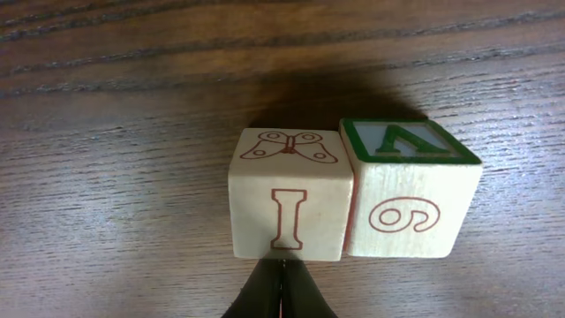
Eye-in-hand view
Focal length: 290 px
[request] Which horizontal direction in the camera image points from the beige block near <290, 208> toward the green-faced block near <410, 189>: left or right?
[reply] right
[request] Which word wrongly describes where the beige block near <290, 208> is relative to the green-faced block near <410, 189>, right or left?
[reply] right
